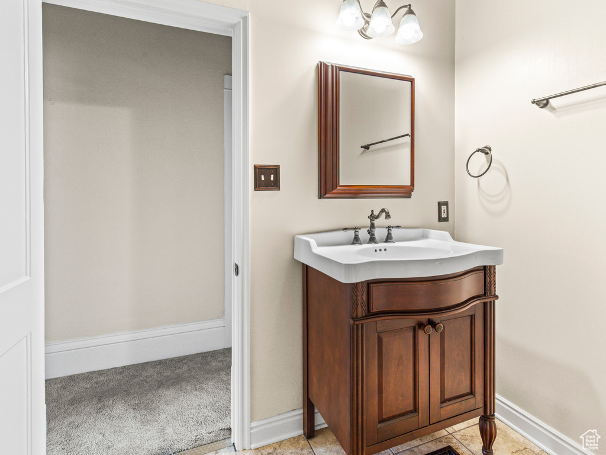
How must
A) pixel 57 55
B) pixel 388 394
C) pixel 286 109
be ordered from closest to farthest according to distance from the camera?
pixel 388 394
pixel 286 109
pixel 57 55

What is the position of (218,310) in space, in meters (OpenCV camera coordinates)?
(-0.63, 0.62, 2.52)

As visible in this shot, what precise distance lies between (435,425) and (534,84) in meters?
1.51

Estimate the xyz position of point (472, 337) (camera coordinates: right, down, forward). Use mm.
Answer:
(678, 439, 1341)

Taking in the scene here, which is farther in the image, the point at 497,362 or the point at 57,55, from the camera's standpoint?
the point at 57,55

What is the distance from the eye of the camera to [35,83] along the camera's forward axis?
1.06 m

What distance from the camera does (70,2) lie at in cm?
125

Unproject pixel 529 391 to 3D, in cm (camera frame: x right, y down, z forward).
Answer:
(105, 76, 156)

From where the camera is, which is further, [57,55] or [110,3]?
[57,55]

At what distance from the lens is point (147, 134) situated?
2.26 metres

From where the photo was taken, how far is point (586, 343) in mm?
1332

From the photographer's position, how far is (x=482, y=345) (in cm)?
136

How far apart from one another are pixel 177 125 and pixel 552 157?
218 centimetres

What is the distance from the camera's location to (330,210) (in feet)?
5.34

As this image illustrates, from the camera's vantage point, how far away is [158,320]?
7.69 ft

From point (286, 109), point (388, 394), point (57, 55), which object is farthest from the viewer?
point (57, 55)

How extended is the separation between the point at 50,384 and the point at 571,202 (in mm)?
2896

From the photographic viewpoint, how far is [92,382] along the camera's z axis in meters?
2.04

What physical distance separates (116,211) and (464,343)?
2127 millimetres

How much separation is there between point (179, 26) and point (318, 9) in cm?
64

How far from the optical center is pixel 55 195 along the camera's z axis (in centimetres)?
205

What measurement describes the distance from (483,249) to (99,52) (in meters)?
2.46

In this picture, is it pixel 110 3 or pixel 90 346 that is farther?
pixel 90 346
